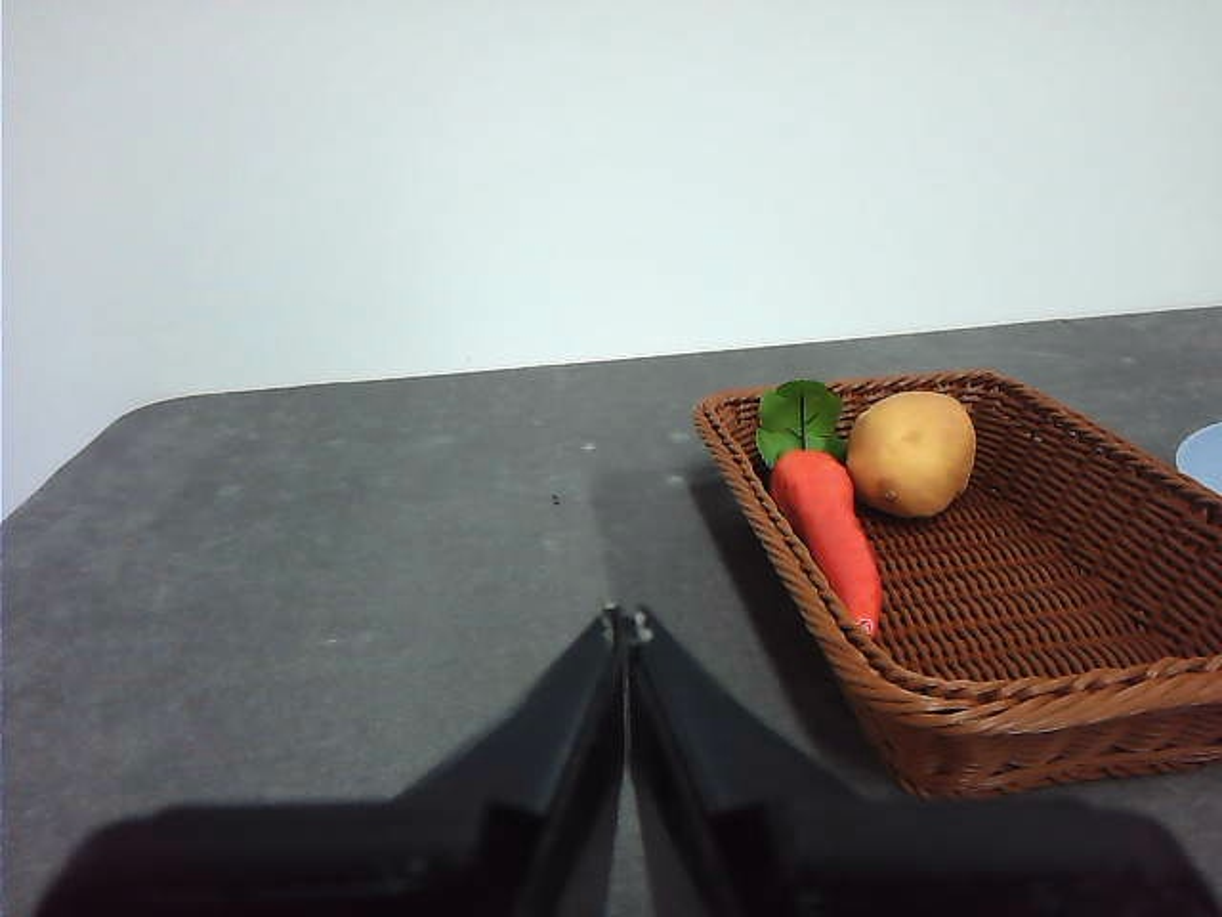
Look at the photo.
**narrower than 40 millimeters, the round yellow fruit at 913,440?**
no

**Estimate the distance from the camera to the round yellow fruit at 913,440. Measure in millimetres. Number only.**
440

